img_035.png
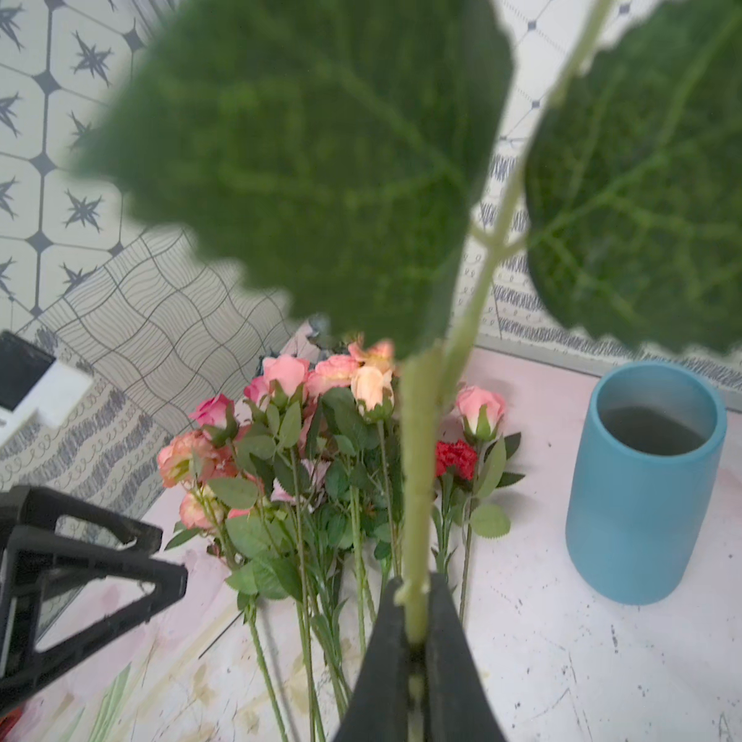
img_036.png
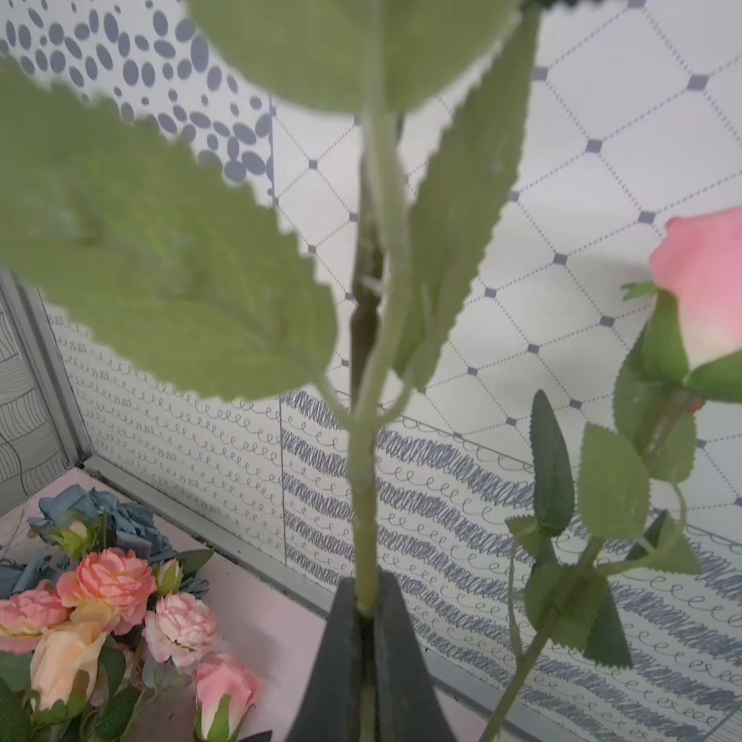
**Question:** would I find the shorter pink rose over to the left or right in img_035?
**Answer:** Right.

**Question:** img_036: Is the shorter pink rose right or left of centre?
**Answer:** Left.

